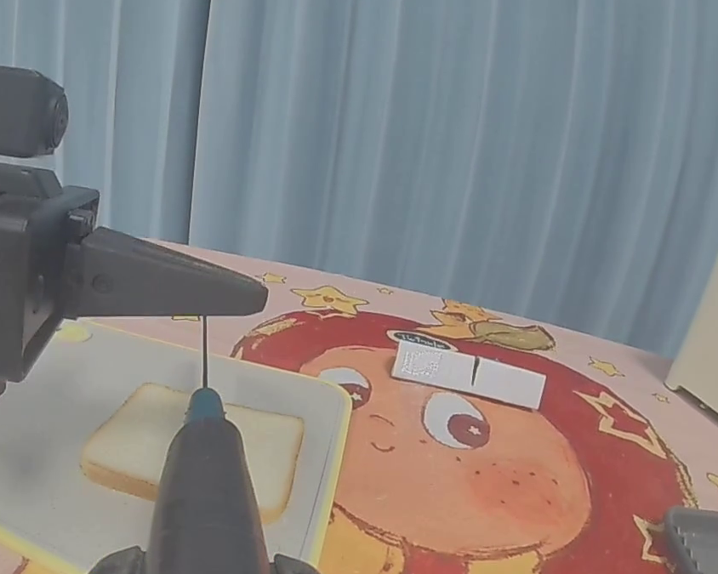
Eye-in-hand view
Which is more close to camera, pixel (386, 537) or pixel (515, 120)? -> pixel (386, 537)
Which is more close to camera, pixel (470, 336) or pixel (464, 19)? -> pixel (470, 336)
Which is more close to camera, pixel (32, 434) or pixel (188, 378)? -> pixel (32, 434)
What's the distance from my viewpoint to pixel (565, 129)? Report lengths in cm. No need to be exact. -> 95
